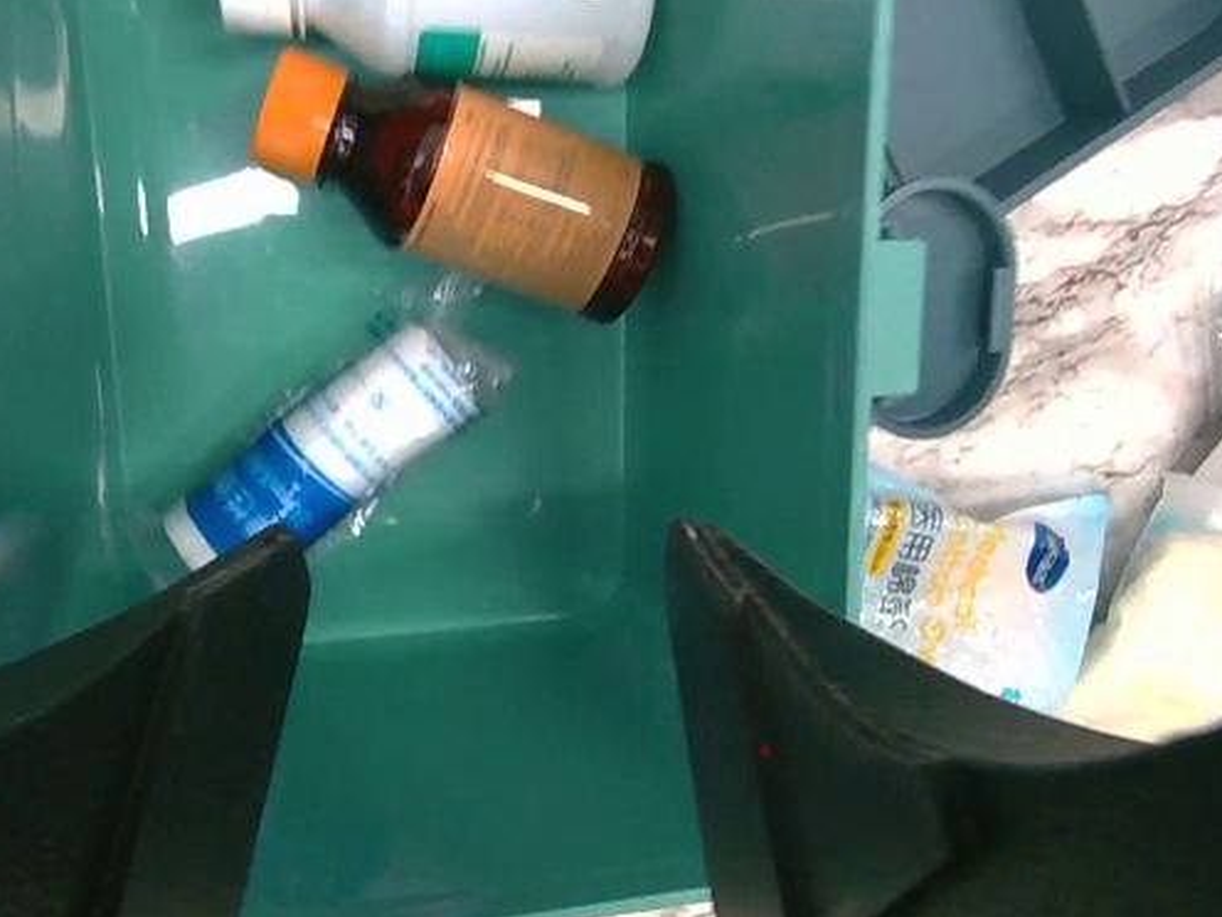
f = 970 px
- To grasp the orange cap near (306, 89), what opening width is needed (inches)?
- About 0.6 in
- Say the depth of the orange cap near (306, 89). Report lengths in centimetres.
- About 21.8 cm
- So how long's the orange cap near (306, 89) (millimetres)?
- About 27 mm
